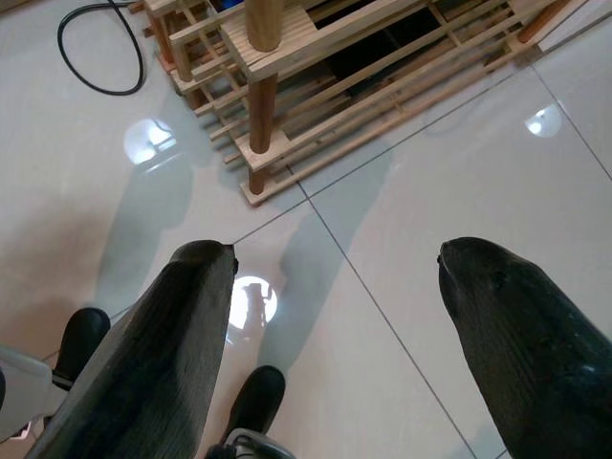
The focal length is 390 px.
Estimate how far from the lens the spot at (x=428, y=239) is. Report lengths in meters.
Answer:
Approximately 0.725m.
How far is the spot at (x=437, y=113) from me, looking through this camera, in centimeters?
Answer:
Approximately 76.4cm.
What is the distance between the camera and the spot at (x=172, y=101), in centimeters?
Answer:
Approximately 70.8cm.
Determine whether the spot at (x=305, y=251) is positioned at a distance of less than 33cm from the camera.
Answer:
No.
